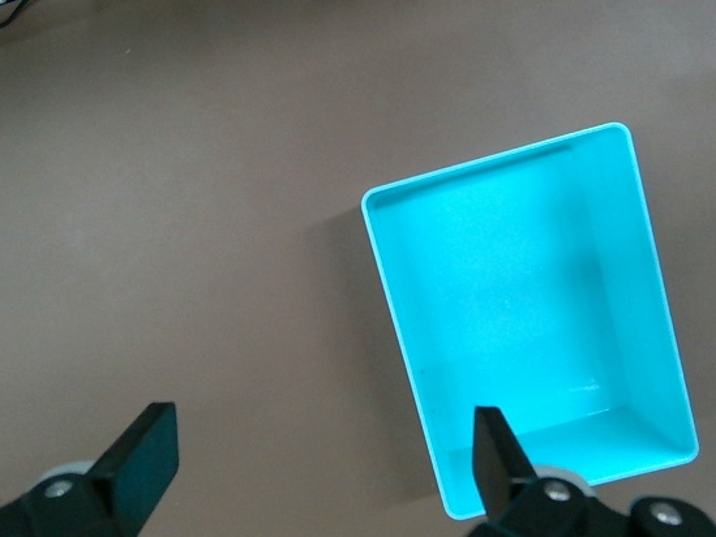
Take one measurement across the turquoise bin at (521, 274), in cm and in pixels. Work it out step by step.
Physical size ≈ 26.1 cm
Opposite edges: (403, 355), (662, 289)
Apparent size = √((662 - 403)² + (355 - 289)²) = 267 px
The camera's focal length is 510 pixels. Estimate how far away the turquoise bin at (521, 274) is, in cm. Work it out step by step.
Distance = focal length × physical size / apparent size = 510 × 26.1 / 267 = 49.9 cm
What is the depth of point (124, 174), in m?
0.546
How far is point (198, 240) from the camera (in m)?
0.550
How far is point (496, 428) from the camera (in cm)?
13.2
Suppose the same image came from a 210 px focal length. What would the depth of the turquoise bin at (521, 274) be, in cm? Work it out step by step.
Distance = focal length × physical size / apparent size = 210 × 26.1 / 267 = 20.5 cm
